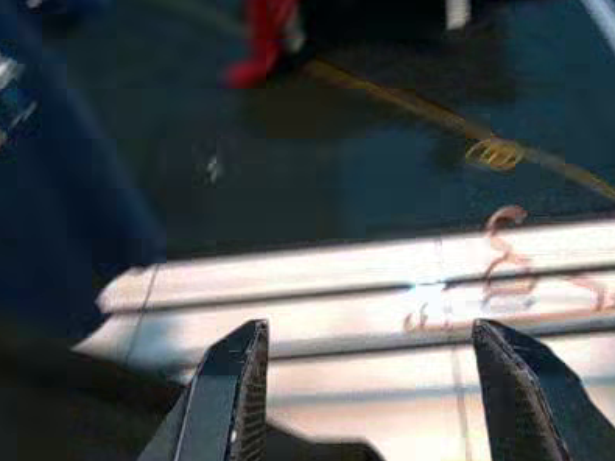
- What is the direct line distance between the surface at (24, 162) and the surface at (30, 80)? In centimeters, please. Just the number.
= 9.1
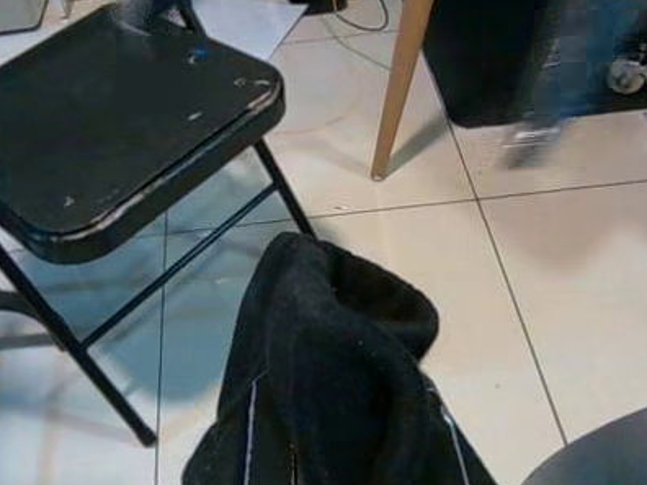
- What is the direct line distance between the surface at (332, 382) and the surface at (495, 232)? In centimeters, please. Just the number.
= 108.7
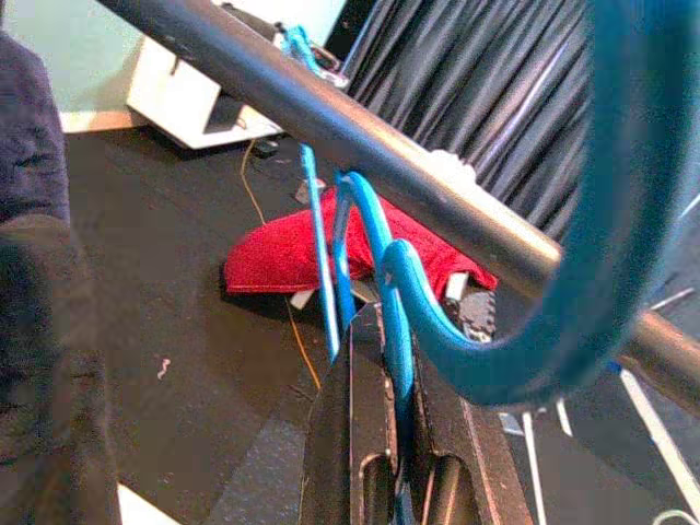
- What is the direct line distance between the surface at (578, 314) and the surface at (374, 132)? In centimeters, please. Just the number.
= 6.8
